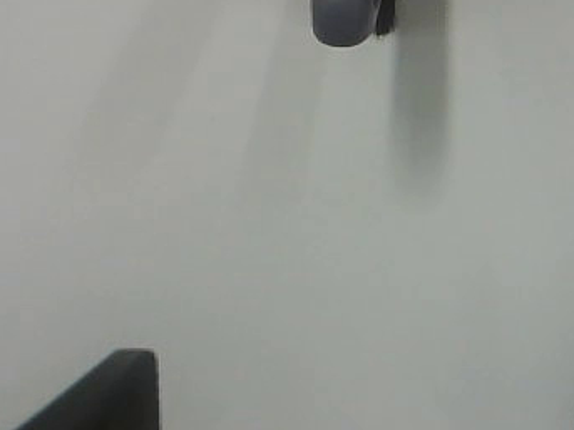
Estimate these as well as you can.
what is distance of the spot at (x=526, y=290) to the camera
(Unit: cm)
39.1 centimeters.
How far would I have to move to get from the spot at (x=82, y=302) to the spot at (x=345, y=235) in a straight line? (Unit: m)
0.129 meters.
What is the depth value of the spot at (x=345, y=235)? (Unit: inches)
16.5 inches.
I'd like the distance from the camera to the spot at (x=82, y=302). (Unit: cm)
40.9 centimeters.
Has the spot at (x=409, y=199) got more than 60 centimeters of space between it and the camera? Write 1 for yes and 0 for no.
0
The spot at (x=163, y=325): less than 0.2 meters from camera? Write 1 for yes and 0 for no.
0
